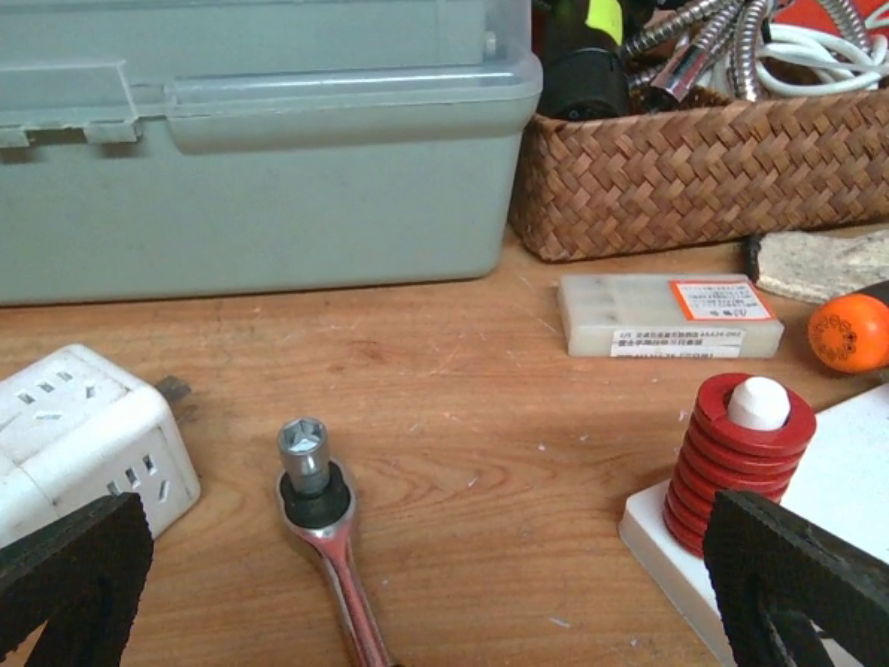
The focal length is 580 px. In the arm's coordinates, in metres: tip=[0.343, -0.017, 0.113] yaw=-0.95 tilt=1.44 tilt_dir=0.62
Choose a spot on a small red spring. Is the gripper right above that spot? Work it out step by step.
Small red spring: pixel (755, 457)
Going straight down, the gripper lands: below the image
Offset right in the image ≈ 0.085 m
Offset up in the image ≈ 0.045 m
Image right, in the arm's axes = (cos(yaw), sin(yaw)) = (cos(-0.95), sin(-0.95)) = (0.582, -0.813)
Image up, in the arm's axes = (-sin(yaw), cos(yaw)) = (0.813, 0.582)
Move = offset right · image right + offset up · image up = 0.085 · (0.582, -0.813) + 0.045 · (0.813, 0.582) = (0.086, -0.043) m
New position = tip + move = (0.343, -0.017) + (0.086, -0.043) = (0.429, -0.060) m
Length of the move = √(0.086² + (-0.043)²) = 0.096 m
Lined up (within 0.02 m)? 0.096 ≥ 0.02, so no
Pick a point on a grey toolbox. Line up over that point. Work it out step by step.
Grey toolbox: pixel (184, 123)
Going straight down, the gripper lands: below the image
Offset right in the image ≈ -0.106 m
Offset up in the image ≈ 0.194 m
Image right, in the arm's axes = (cos(yaw), sin(yaw)) = (cos(-0.95), sin(-0.95)) = (0.582, -0.813)
Image up, in the arm's axes = (-sin(yaw), cos(yaw)) = (0.813, 0.582)
Move = offset right · image right + offset up · image up = -0.106 · (0.582, -0.813) + 0.194 · (0.813, 0.582) = (0.096, 0.199) m
New position = tip + move = (0.343, -0.017) + (0.096, 0.199) = (0.439, 0.182) m
Length of the move = √(0.096² + 0.199²) = 0.221 m
Already lined up (within 0.02 m)? 0.221 ≥ 0.02, so no
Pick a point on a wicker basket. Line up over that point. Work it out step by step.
Wicker basket: pixel (725, 170)
Going straight down, the gripper lands: below the image
Offset right in the image ≈ 0.165 m
Offset up in the image ≈ 0.253 m
Image right, in the arm's axes = (cos(yaw), sin(yaw)) = (cos(-0.95), sin(-0.95)) = (0.582, -0.813)
Image up, in the arm's axes = (-sin(yaw), cos(yaw)) = (0.813, 0.582)
Move = offset right · image right + offset up · image up = 0.165 · (0.582, -0.813) + 0.253 · (0.813, 0.582) = (0.302, 0.013) m
New position = tip + move = (0.343, -0.017) + (0.302, 0.013) = (0.645, -0.004) m
Length of the move = √(0.302² + 0.013²) = 0.302 m
Already lined up (within 0.02 m)? 0.302 ≥ 0.02, so no
